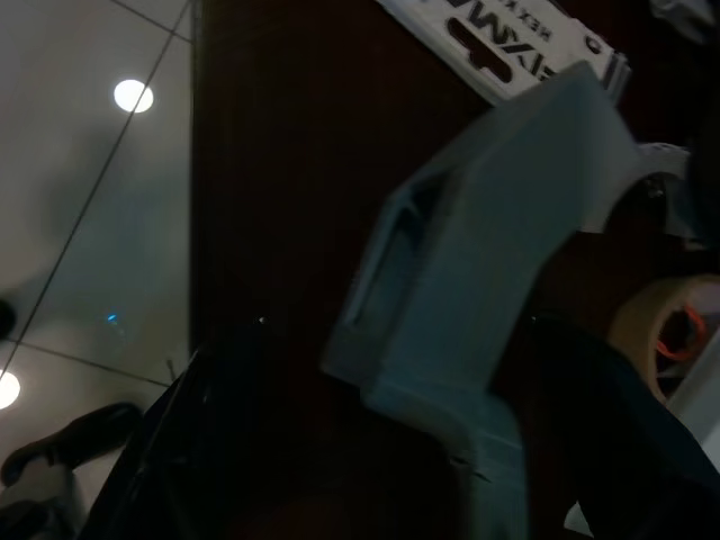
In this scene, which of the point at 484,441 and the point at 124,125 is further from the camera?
the point at 124,125

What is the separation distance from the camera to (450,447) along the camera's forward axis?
3.65 inches

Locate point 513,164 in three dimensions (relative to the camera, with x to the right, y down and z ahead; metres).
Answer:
(0.033, -0.021, 0.097)

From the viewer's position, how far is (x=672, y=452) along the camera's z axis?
0.065 meters

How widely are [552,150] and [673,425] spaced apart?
0.059 m

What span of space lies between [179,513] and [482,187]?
0.079m

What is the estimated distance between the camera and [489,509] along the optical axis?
8.7 cm

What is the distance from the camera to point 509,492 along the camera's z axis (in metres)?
0.091

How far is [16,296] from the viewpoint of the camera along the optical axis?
0.692m

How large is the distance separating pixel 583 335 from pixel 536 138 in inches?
1.68

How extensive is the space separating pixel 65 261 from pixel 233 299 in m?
0.737

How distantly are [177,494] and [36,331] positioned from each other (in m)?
0.793

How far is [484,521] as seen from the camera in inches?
3.39

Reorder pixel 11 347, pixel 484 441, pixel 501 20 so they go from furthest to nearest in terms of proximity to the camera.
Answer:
pixel 11 347
pixel 501 20
pixel 484 441

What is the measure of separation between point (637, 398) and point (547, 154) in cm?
5.4

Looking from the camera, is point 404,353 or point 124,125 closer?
point 404,353

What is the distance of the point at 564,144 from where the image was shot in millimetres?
102

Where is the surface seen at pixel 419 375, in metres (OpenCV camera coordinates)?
(0.012, 0.024, 0.096)

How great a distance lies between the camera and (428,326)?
96 millimetres

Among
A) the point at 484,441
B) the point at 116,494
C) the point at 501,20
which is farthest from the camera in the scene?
the point at 501,20

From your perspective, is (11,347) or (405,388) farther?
(11,347)

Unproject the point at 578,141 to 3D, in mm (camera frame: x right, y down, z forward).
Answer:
(50, -28, 103)

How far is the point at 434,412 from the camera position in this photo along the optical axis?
0.093 m
